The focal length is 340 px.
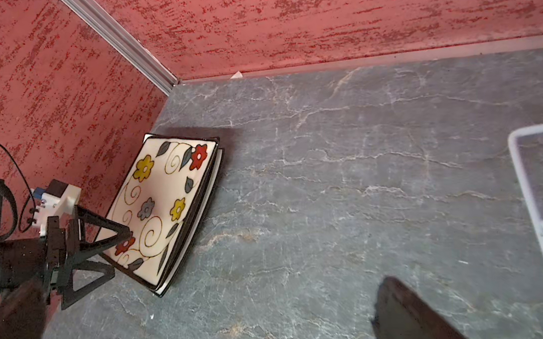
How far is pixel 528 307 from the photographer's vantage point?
30.6cm

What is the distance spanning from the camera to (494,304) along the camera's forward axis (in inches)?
12.43

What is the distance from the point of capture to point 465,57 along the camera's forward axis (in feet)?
1.346

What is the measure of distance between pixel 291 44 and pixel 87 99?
0.439 meters

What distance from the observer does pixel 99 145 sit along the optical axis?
683 millimetres

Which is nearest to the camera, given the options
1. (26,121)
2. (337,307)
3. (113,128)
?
(337,307)

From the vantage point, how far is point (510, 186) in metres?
0.343

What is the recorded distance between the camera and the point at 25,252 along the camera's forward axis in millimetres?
380

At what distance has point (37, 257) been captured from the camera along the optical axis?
1.266 ft

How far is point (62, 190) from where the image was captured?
0.455 metres

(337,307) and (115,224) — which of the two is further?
(115,224)

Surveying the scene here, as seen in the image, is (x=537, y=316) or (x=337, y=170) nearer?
(x=537, y=316)

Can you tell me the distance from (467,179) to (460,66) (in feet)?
0.419

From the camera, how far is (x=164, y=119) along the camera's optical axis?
706 mm

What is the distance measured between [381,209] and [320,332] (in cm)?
12.8

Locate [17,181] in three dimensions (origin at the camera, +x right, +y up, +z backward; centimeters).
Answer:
(-47.3, -2.5, -56.5)

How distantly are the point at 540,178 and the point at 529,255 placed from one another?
0.062 meters

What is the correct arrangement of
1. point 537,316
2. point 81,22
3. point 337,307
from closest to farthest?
point 537,316 → point 337,307 → point 81,22

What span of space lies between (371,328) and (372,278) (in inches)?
1.57

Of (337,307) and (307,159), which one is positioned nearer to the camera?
(337,307)

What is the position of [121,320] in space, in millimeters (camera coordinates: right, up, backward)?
(-227, -208, -512)

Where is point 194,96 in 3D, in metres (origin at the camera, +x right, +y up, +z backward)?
(-0.163, 0.143, -0.681)

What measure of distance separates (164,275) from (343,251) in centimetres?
22.8
